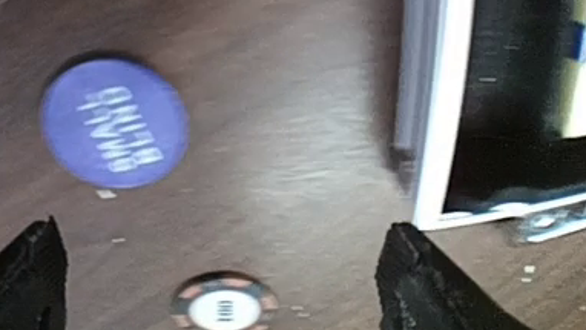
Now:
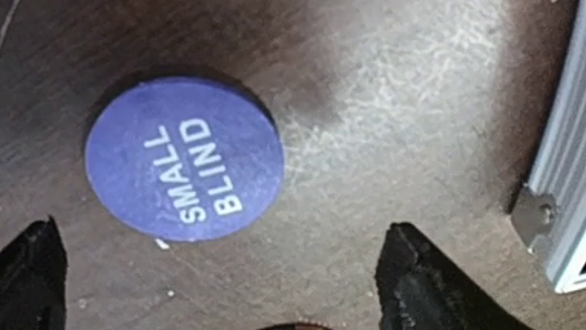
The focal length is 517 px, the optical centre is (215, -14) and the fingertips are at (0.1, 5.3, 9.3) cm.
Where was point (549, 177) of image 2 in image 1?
[409, 136]
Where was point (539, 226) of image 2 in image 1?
[410, 176]
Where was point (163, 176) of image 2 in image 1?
[98, 133]
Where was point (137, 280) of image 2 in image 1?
[92, 228]
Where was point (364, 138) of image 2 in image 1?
[250, 100]
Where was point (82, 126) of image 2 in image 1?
[40, 98]
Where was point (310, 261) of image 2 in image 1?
[226, 208]
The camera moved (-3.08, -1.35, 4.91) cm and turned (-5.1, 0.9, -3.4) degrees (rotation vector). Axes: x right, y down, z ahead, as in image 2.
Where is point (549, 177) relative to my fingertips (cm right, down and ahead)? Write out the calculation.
Same point in image 1: (409, 136)
Lens distortion: too large to triangulate
Estimated depth ~ 11.1 cm
Right of the camera ~ 8.8 cm
Down from the camera ~ 5.0 cm
From the fingertips = (right, down, depth) - fingertips = (8.8, 5.0, 11.1) - (0.1, 5.3, 9.3) = (8.7, -0.3, 1.8) cm
Between the fingers? no
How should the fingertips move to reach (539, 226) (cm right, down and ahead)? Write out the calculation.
Same point in image 1: (410, 176)
Lens distortion: too large to triangulate
Estimated depth ~ 11.1 cm
Right of the camera ~ 8.8 cm
Down from the camera ~ 6.5 cm
From the fingertips = (right, down, depth) - fingertips = (8.8, 6.5, 11.1) - (0.1, 5.3, 9.3) = (8.7, 1.2, 1.8) cm
Between the fingers? no
